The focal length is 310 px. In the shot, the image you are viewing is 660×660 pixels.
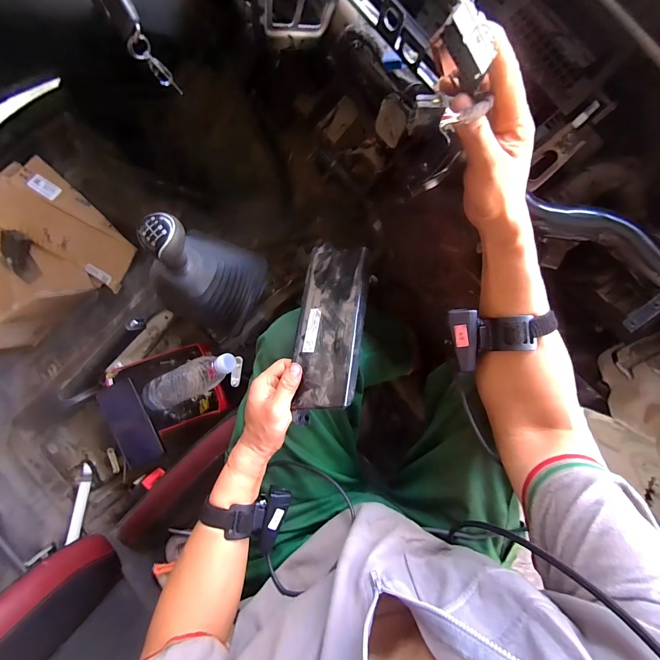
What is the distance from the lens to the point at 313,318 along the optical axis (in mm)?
410

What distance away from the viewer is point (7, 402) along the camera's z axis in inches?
27.25

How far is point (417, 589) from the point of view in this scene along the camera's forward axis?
0.283m

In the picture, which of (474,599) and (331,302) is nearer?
(474,599)

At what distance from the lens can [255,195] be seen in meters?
0.896

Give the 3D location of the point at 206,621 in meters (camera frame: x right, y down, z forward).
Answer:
(-0.125, 0.297, 0.312)

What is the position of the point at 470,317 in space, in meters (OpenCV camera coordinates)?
(0.150, -0.014, 0.328)

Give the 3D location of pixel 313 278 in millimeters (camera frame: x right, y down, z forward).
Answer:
(-23, -73, 432)

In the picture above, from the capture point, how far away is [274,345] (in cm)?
44.7

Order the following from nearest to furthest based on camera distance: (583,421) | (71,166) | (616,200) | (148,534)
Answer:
(616,200) < (148,534) < (71,166) < (583,421)

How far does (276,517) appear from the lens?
15.56 inches

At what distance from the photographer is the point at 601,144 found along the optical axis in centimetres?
38.9

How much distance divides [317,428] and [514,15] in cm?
57.0

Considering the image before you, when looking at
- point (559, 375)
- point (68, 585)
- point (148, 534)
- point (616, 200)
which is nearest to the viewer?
point (559, 375)

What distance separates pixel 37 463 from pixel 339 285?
760mm

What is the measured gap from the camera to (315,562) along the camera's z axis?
0.391 metres

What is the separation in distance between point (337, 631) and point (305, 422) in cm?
19.8

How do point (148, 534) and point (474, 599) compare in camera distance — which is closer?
point (474, 599)

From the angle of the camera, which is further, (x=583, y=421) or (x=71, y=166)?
(x=583, y=421)

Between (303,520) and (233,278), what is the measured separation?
1.263 feet

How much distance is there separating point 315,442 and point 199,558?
0.626 ft

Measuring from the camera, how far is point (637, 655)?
0.179 m

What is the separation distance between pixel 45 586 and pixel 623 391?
0.971m
